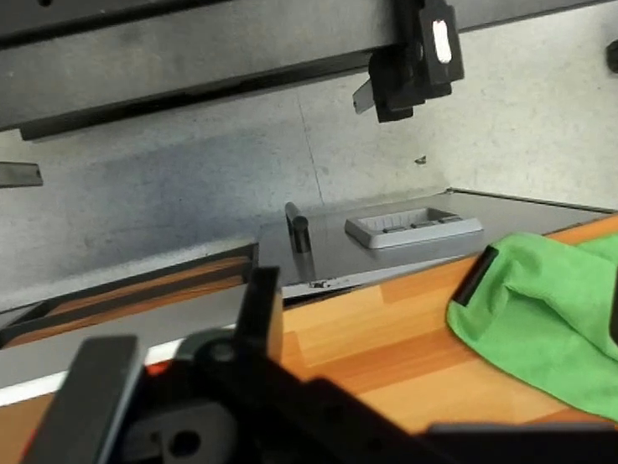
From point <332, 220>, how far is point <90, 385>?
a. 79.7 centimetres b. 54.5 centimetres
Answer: a. 79.7 centimetres
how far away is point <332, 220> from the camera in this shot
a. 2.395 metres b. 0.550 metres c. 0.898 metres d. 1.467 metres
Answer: c. 0.898 metres
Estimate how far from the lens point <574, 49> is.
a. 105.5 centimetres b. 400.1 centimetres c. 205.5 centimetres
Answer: a. 105.5 centimetres
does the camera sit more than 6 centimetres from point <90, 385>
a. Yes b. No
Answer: a. Yes
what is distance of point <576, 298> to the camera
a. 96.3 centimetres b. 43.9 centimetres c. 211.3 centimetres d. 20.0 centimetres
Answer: b. 43.9 centimetres
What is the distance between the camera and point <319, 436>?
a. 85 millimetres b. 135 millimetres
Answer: a. 85 millimetres
